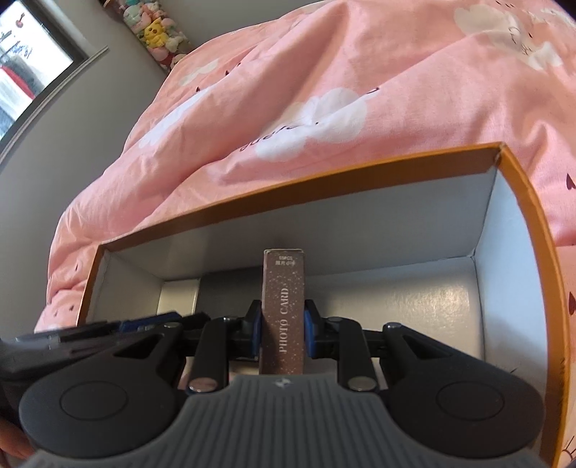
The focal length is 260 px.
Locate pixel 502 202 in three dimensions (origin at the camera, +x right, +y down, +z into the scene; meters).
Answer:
(0.101, -0.019, 0.094)

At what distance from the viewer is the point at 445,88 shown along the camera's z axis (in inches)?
6.82

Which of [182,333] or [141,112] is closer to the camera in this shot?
[182,333]

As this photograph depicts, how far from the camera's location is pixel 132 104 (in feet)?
4.368

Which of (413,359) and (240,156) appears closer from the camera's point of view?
(413,359)

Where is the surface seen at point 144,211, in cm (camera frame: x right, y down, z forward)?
(-19.4, -4.3, 34.1)

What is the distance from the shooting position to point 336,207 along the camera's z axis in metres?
0.133

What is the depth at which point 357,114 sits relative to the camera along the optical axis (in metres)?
0.207

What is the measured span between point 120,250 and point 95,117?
1.461 m

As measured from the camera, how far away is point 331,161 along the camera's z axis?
231mm

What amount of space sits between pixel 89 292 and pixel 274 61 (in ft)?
1.007

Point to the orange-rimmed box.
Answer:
(518, 179)

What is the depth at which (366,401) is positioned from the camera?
49 mm

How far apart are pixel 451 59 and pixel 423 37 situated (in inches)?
2.74

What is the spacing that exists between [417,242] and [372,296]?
5.8cm

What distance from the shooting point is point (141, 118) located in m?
0.577

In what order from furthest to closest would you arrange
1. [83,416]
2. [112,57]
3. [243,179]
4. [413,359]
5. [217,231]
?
[112,57] > [243,179] > [217,231] > [413,359] > [83,416]

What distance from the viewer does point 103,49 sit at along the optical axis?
41.32 inches
